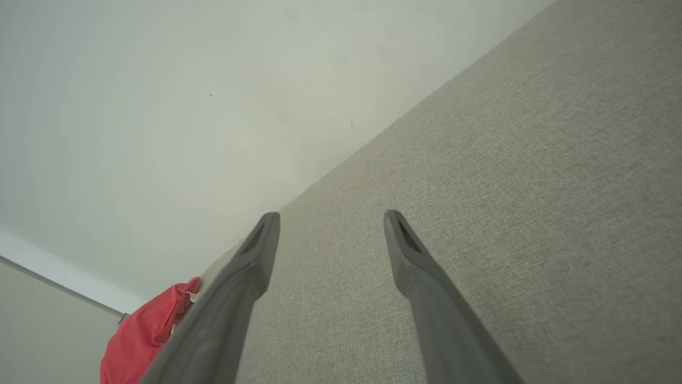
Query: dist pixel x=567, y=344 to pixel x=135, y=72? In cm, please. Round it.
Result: 78 cm
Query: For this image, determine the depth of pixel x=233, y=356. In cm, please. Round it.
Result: 7 cm
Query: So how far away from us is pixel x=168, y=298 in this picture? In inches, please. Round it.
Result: 20 in
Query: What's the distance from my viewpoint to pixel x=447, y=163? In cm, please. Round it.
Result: 24 cm
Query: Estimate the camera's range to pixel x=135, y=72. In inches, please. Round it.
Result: 21 in
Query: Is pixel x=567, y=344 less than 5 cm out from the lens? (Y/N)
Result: N
